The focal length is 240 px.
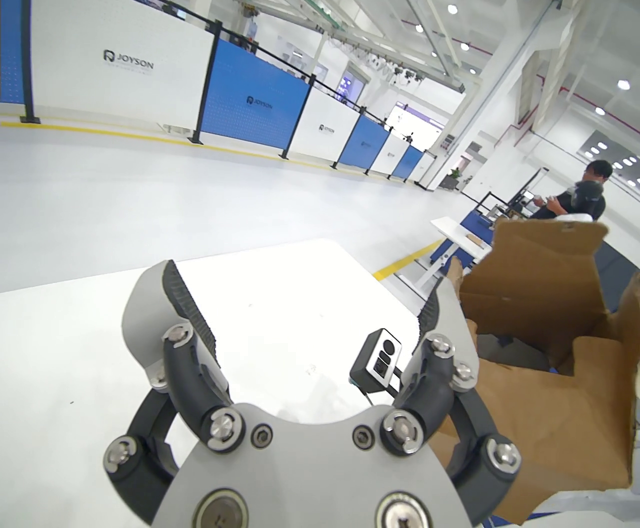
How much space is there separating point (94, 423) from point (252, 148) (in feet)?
12.504

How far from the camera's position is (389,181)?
5.837 m

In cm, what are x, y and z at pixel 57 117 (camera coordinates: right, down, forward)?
(-213.6, -128.7, 180.2)

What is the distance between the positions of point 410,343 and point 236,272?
45.7 centimetres

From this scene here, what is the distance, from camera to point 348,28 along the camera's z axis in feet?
16.363

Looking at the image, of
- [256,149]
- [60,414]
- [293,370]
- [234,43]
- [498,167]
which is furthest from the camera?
[498,167]

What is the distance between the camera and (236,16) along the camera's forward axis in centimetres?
391.0

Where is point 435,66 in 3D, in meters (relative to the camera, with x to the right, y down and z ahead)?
(2.906, -4.782, 5.295)

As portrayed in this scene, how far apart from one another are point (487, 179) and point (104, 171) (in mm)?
7608

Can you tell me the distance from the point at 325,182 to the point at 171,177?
94.69 inches

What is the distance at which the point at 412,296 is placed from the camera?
2.299 meters

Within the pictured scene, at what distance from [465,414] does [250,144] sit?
397.2 cm

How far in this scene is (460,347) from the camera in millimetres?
85

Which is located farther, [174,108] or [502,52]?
[502,52]

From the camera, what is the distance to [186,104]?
240.2 cm

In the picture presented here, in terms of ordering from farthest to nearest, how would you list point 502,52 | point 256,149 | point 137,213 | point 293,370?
point 502,52 > point 256,149 > point 137,213 > point 293,370

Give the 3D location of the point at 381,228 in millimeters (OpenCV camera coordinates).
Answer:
(988, -584, 3349)

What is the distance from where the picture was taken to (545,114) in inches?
199.59

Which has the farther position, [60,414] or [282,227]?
[282,227]

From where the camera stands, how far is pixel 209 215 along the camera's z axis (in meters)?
1.845

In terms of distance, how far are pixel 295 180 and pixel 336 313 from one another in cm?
303.4

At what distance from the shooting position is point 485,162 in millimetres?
5963

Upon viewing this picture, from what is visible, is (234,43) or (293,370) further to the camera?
(234,43)
